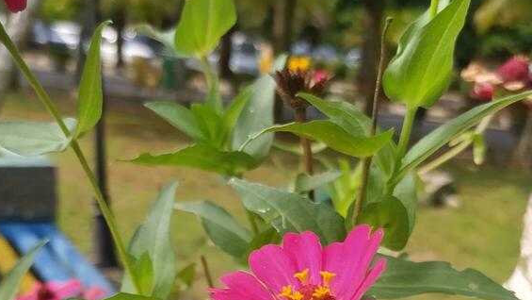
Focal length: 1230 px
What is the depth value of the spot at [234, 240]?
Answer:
It's 492 mm away.
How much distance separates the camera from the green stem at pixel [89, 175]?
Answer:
The camera is 455 mm from the green stem at pixel [89, 175].
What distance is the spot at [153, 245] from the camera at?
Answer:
I'd say 497 mm.
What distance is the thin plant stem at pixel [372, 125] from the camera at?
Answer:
Roughly 440 mm.
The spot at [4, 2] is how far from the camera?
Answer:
About 457 mm.
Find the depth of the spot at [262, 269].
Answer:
432 mm.
